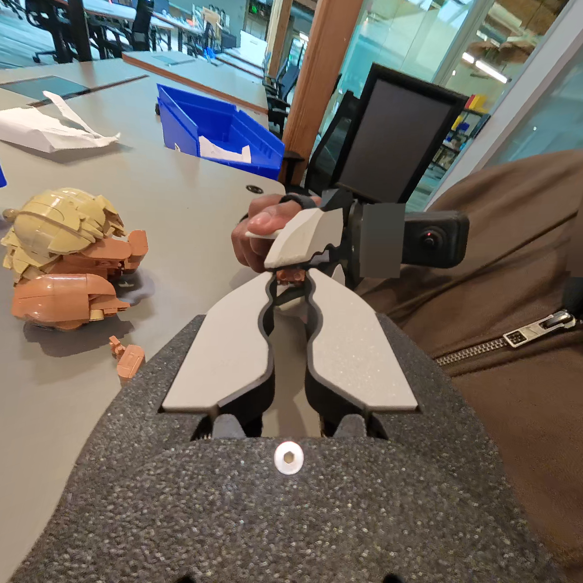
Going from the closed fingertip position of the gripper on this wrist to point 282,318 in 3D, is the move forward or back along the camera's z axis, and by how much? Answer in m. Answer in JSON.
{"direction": "forward", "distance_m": 0.118}

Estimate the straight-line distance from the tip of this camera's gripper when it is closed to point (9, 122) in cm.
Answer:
43.9

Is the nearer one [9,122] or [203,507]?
[203,507]

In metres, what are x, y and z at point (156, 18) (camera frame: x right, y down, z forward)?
(-2.324, -4.703, 4.221)

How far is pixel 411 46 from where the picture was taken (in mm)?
2898

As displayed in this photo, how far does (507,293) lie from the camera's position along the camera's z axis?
17.6 centimetres

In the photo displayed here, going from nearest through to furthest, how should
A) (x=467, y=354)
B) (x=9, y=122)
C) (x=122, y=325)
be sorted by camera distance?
(x=467, y=354), (x=122, y=325), (x=9, y=122)

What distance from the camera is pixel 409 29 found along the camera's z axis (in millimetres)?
2955

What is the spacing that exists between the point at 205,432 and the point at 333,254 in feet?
0.554

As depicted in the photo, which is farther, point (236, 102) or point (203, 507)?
point (236, 102)

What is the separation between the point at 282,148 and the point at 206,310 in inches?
20.25

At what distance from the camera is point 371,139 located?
2.284ft

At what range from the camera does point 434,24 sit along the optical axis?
264.2 centimetres

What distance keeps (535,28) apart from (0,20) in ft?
23.506

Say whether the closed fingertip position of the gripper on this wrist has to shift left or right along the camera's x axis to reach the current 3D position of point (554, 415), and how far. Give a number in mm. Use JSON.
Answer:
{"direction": "right", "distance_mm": 141}

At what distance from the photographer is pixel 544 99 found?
147.2cm

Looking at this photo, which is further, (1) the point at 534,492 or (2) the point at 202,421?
(1) the point at 534,492

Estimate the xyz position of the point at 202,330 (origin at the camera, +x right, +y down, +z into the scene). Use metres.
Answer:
(-0.032, 0.014, 0.087)

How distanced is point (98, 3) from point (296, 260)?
5.413 metres

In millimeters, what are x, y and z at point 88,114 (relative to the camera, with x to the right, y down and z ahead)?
(-541, -473, 651)

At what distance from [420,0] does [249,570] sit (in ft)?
16.467

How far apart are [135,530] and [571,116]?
234.3 cm

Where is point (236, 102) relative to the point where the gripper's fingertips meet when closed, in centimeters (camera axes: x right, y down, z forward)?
(-31.7, -107.8, 126.6)

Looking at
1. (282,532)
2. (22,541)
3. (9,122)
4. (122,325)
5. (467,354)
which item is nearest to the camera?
(282,532)

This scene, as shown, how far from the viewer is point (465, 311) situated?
0.188 metres

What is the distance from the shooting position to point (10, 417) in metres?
0.141

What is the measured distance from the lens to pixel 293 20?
15.216 feet
